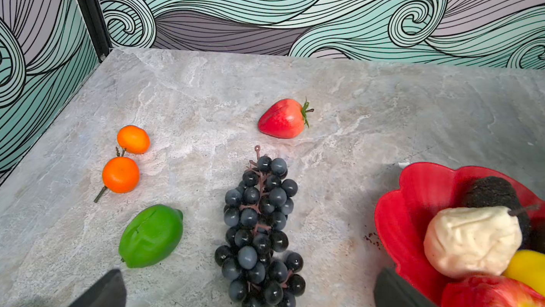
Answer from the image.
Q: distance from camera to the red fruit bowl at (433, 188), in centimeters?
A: Estimated at 31.7 cm.
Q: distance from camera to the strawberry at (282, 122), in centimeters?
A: Estimated at 39.2 cm.
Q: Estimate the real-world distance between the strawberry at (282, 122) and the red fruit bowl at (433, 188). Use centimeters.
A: Looks like 20.7 cm.
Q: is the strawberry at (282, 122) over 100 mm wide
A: no
